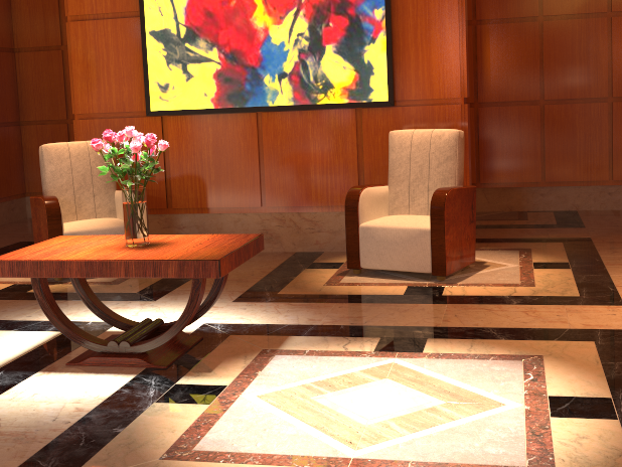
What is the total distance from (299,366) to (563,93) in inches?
213

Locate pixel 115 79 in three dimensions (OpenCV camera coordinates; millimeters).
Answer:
(-1594, -1258, 7203)

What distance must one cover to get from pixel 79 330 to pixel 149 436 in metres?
1.17

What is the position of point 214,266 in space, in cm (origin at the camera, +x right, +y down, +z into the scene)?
(-43, 14, 398)

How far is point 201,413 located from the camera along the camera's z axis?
3.61m

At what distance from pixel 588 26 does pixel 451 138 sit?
10.2 feet

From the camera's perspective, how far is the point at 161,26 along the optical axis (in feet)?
22.9

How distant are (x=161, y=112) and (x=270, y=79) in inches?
36.9

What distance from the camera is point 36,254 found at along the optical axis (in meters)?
4.34

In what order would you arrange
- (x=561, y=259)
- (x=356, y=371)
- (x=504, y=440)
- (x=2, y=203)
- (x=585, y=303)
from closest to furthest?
(x=504, y=440) → (x=356, y=371) → (x=585, y=303) → (x=561, y=259) → (x=2, y=203)

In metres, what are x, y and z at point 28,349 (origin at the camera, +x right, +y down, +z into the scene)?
(-1.46, 0.60, 4.64)

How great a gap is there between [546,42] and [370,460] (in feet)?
20.9

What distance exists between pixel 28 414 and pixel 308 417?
116cm

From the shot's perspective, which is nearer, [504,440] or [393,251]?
[504,440]

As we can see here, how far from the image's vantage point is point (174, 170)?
722 cm

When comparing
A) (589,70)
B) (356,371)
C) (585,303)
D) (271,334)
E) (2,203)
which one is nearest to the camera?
(356,371)

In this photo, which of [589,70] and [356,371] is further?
[589,70]

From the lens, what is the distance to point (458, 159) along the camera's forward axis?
612 centimetres

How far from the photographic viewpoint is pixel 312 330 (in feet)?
15.6

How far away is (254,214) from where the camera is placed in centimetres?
717

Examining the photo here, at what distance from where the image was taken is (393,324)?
4.81 metres

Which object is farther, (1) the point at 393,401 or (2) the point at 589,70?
(2) the point at 589,70

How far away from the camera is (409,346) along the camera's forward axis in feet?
14.4
